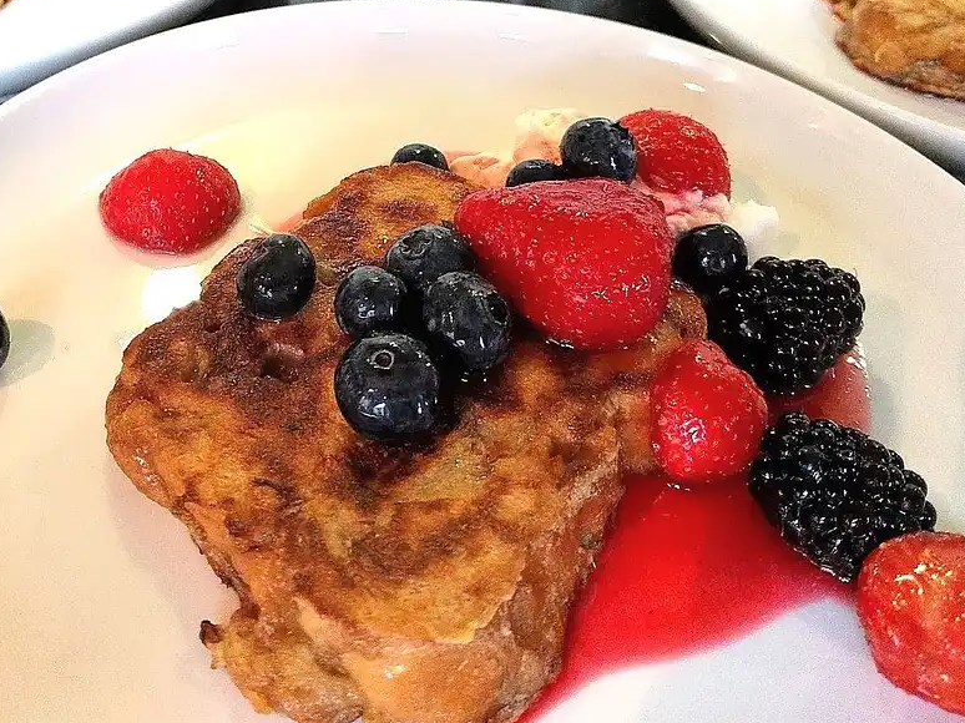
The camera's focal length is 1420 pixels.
**How far does the camera sit from the spot at column 266, row 358, in meters? No need to be exact.**
0.24 meters

**How far does the camera sit from the blueberry at column 388, row 388, in meters? No need to be exact.**
0.21 meters

**How far does the camera sit from the spot at column 680, row 465, in meters? No need to be exact.**
0.23 meters

**How far does the camera sit from the strawberry at column 574, row 256, in meters? No need to be exact.**
0.22 meters

**How far does the camera sit from the spot at column 551, row 398, in meters? No need to be exact.**
0.23 meters

**How far does the camera sit from the blackberry at column 835, row 493, in meters? No need to be exact.**
0.22 meters

**For this image, determine the depth of the spot at column 520, row 532. Answer in meters. No need to be exact.**
0.21 meters

**How far is the blackberry at column 835, row 493 to the strawberry at column 574, row 256, in meters? No need to be exact.**
0.05 meters

